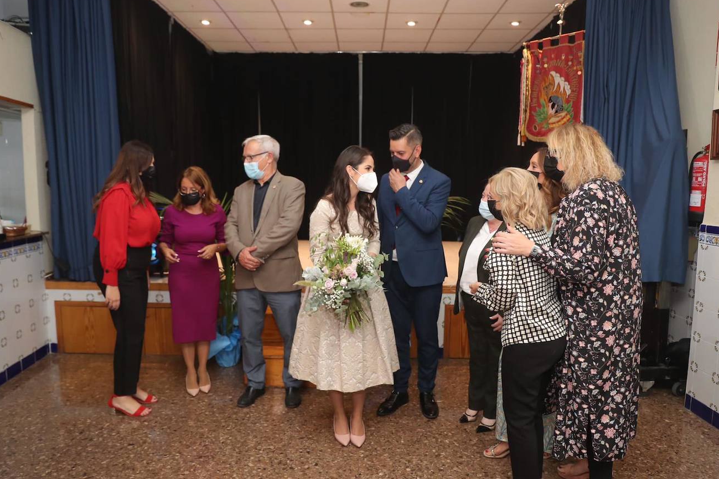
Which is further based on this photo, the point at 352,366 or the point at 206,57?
the point at 206,57

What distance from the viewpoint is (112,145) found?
396 cm

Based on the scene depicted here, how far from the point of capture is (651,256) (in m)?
3.28

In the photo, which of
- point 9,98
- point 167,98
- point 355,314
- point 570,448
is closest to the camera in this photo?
point 570,448

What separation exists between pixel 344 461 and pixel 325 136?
23.3ft

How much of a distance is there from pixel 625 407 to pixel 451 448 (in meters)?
0.94

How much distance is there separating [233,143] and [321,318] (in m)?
7.07

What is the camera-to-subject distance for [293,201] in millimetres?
3111

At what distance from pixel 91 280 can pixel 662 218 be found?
13.3 ft

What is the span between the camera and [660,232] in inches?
128

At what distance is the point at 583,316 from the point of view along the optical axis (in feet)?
6.59

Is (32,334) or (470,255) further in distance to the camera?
(32,334)

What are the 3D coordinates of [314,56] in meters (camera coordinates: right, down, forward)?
(-0.75, -3.02, 8.68)

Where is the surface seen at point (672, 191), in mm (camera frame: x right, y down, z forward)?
(1946, -299, 3262)

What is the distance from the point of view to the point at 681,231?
3.26m

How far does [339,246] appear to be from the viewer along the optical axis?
249 cm

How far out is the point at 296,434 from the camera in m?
2.82

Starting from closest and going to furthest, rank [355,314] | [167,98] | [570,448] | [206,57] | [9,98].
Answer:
[570,448], [355,314], [9,98], [167,98], [206,57]

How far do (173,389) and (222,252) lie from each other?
0.96 metres

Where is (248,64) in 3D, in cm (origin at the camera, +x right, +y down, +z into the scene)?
(-185, -290, 874)

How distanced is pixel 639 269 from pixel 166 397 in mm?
2770

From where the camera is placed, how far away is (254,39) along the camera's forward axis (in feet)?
24.7

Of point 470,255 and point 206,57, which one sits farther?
point 206,57
